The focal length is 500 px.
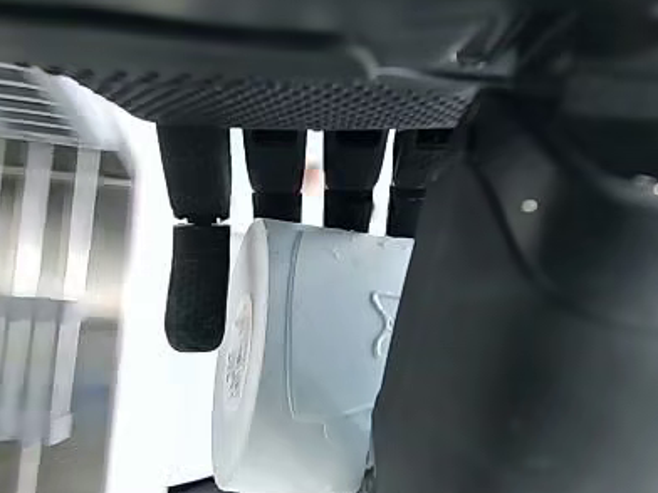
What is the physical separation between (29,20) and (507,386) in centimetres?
6.2

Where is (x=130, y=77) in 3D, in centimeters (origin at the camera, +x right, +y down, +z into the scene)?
(-2.8, -2.4, 7.2)

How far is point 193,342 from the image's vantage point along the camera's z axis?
133 millimetres

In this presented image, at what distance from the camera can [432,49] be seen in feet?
0.176

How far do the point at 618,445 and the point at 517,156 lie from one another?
0.100ft

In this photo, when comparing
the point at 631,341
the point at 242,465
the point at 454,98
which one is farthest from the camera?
the point at 242,465

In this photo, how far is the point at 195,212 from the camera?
127mm

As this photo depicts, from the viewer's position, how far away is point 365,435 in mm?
99

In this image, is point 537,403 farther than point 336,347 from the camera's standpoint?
No

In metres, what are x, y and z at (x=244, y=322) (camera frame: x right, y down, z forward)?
(-0.020, 0.018, 0.116)

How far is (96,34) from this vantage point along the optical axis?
0.055 metres

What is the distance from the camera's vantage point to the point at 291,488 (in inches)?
3.95

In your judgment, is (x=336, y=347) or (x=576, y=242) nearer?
(x=576, y=242)

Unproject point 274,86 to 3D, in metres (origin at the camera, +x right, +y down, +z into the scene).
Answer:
(-0.008, -0.024, 0.077)

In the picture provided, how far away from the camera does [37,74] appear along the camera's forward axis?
0.273m

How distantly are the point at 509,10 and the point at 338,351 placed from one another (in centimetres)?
7.1

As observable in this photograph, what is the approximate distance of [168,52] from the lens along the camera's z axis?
5.7cm

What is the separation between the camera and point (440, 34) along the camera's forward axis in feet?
0.171

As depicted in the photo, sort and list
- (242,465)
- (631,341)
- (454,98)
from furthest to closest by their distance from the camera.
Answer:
(242,465) → (454,98) → (631,341)

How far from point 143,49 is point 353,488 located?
3.40 inches

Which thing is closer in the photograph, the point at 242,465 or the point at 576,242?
the point at 576,242

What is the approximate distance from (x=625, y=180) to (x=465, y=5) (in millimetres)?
22

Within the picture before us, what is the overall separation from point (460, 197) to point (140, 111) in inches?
2.34
